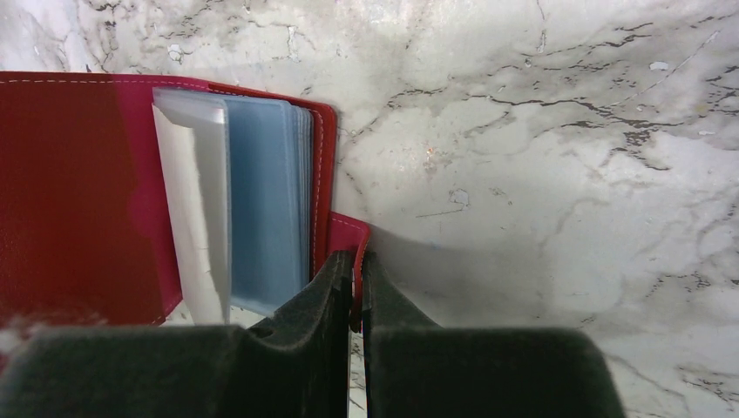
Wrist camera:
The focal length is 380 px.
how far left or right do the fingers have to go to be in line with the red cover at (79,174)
Approximately 9.4 centimeters left.
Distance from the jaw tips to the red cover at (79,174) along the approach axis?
1.0 centimeters or so.
